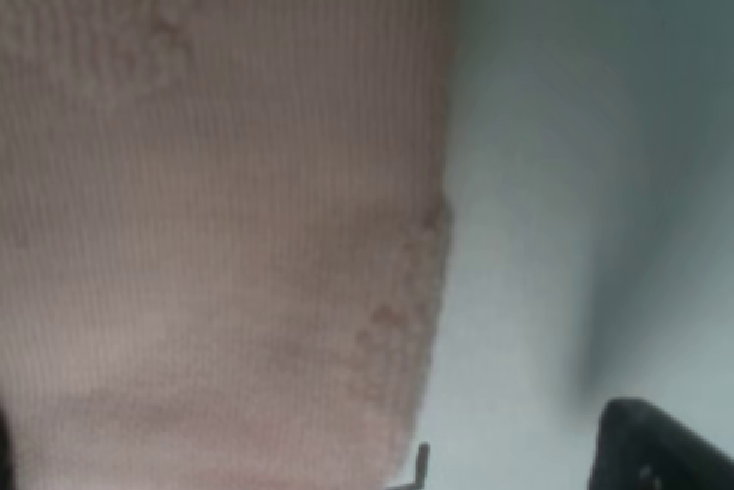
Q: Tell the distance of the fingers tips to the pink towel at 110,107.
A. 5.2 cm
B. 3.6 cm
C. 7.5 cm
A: A.
